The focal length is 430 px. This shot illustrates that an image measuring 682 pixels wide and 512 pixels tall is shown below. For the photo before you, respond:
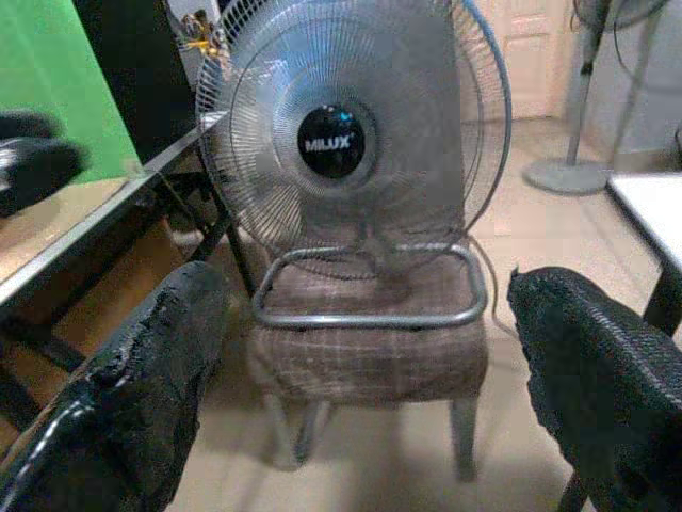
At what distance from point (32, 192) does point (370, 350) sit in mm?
533

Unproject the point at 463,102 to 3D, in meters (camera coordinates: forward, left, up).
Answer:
(0.543, -0.153, 0.187)

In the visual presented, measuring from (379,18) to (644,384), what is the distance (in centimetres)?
54.7

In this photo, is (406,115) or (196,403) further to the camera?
(406,115)

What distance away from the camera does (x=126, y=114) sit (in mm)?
580

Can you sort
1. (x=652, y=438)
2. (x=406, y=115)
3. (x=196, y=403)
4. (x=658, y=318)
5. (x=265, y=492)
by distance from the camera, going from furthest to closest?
(x=265, y=492) → (x=406, y=115) → (x=658, y=318) → (x=196, y=403) → (x=652, y=438)

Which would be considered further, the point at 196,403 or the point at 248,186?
the point at 248,186

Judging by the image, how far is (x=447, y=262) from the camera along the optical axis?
0.764 m

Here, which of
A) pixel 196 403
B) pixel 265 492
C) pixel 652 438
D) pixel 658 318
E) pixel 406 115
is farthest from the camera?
pixel 265 492

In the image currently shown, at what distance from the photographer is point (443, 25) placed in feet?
1.638

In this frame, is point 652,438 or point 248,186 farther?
point 248,186

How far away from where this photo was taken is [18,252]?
454 mm

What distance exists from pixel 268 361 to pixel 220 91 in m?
0.410

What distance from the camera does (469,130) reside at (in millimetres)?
563

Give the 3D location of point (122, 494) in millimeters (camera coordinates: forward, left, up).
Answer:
(62, 31, -35)

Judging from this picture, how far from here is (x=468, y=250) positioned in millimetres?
776

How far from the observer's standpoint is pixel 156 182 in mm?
611

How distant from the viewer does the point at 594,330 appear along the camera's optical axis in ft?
0.230

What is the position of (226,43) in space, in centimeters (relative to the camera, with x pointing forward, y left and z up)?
(57.7, 15.3, 27.9)

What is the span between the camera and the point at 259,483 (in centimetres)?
88.4

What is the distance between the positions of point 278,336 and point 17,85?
48.4 cm

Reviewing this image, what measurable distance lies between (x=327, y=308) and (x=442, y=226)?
229mm

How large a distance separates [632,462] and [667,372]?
0.046 feet
